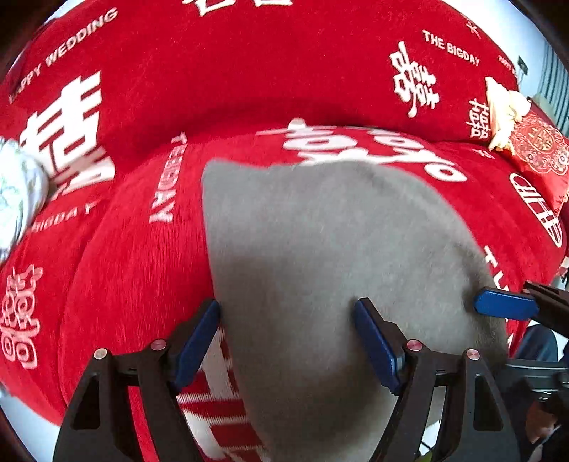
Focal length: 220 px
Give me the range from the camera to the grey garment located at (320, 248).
13.8 centimeters.

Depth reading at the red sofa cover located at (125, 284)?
16.7 centimeters.

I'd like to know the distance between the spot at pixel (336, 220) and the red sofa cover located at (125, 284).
20.0 centimeters.

